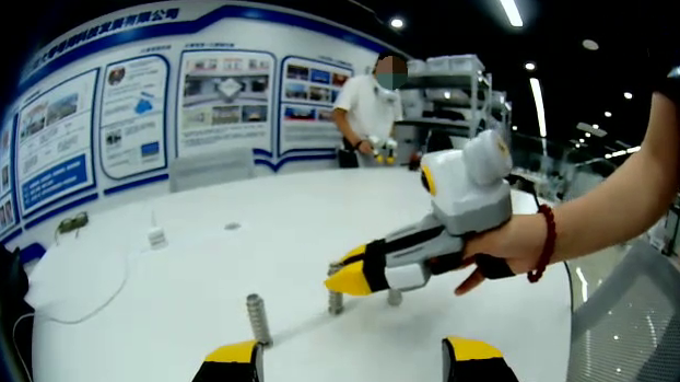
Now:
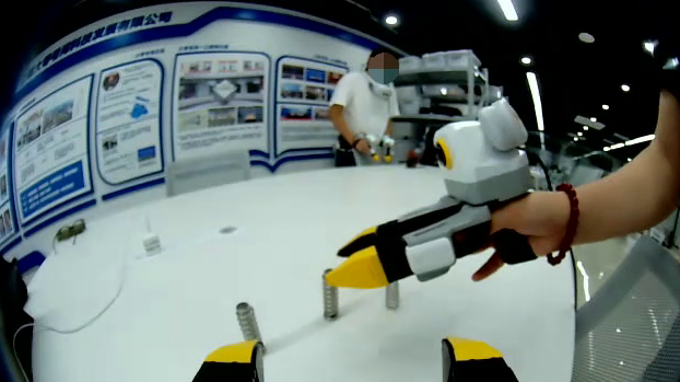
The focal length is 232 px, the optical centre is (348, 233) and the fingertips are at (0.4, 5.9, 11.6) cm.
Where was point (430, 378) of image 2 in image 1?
[430, 373]
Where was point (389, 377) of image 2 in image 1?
[390, 371]
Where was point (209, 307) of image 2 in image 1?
[212, 303]
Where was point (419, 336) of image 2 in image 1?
[419, 334]
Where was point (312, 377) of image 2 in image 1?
[315, 369]
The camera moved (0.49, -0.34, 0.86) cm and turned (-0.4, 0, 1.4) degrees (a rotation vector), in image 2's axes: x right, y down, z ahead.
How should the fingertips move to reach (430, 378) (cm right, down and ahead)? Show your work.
Same point in image 1: (430, 373)
Lens distortion: too large to triangulate
Estimated depth ≈ 16.3 cm
Right of the camera ≈ 7.1 cm
Down from the camera ≈ 12.5 cm
From the fingertips = (right, down, depth) - fingertips = (7.1, 12.5, 16.3) - (0.4, 5.9, 11.6) = (6.7, 6.6, 4.7) cm
Between the fingers? no
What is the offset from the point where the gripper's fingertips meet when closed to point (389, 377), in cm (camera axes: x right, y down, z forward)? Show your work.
Same point in image 1: (390, 371)
Lens distortion: too large to triangulate
Estimated depth ≈ 16.8 cm
Right of the camera ≈ 3.5 cm
Down from the camera ≈ 12.2 cm
From the fingertips = (right, down, depth) - fingertips = (3.5, 12.2, 16.8) - (0.4, 5.9, 11.6) = (3.1, 6.3, 5.2) cm
Between the fingers? no
